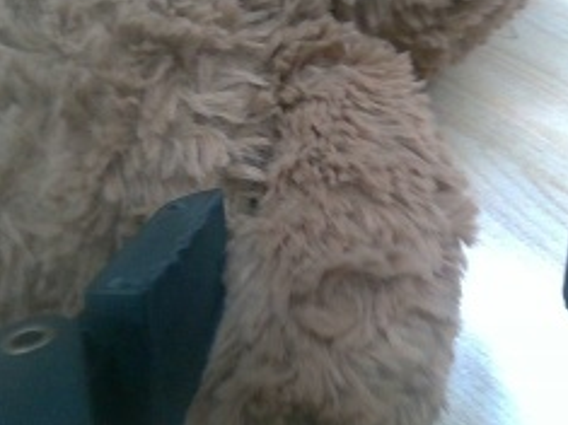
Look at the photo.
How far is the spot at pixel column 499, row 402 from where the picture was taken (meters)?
approximately 0.145 meters
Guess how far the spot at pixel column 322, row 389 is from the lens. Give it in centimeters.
approximately 7.9 centimeters
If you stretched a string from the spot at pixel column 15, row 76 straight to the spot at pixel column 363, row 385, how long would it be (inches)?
approximately 3.2 inches
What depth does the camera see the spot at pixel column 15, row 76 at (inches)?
approximately 3.9 inches
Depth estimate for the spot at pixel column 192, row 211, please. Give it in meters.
approximately 0.088 meters
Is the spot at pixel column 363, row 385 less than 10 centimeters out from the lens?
yes
